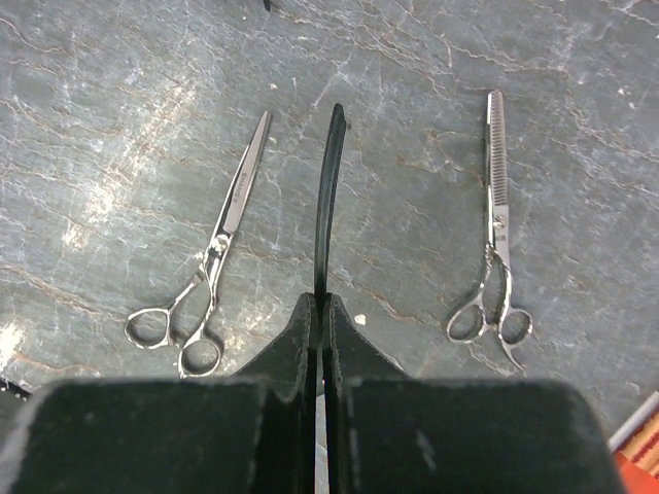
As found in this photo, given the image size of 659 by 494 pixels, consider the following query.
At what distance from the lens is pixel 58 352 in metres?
0.223

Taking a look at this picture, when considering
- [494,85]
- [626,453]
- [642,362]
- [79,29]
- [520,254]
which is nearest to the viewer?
[626,453]

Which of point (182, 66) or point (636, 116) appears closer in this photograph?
point (182, 66)

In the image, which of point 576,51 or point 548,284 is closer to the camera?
point 576,51

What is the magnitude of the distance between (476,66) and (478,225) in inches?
3.38

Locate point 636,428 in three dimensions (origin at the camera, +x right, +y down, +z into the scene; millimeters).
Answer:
(204, 119, 262)

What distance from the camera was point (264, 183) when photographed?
0.214 metres

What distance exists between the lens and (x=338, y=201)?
0.219m

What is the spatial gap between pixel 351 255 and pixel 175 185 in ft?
0.333

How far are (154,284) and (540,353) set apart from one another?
23.8 cm

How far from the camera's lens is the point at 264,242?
22.1 cm

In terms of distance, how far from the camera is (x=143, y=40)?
192mm

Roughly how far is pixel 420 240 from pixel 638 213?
0.446 feet

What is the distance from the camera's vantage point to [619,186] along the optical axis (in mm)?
235

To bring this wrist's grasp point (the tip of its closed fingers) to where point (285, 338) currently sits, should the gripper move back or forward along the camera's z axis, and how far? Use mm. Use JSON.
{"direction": "back", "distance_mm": 47}

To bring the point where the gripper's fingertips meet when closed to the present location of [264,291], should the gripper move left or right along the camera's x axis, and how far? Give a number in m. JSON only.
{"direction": "left", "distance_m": 0.034}

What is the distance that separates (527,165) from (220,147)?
0.556 feet

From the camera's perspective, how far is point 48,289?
0.705 feet

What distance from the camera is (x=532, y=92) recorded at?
0.217 m

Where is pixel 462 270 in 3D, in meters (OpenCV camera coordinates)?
(0.080, 0.013, 0.237)

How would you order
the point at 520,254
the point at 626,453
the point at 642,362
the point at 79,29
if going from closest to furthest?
the point at 626,453 → the point at 79,29 → the point at 520,254 → the point at 642,362

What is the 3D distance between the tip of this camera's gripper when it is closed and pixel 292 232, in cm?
8.0

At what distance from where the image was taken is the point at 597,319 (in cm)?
25.4

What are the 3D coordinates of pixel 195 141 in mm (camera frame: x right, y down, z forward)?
(-68, -55, 205)

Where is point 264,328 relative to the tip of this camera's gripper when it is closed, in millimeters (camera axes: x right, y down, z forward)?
(-35, 26, 83)

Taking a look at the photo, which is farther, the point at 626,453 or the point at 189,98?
the point at 189,98

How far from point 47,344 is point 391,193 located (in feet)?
0.683
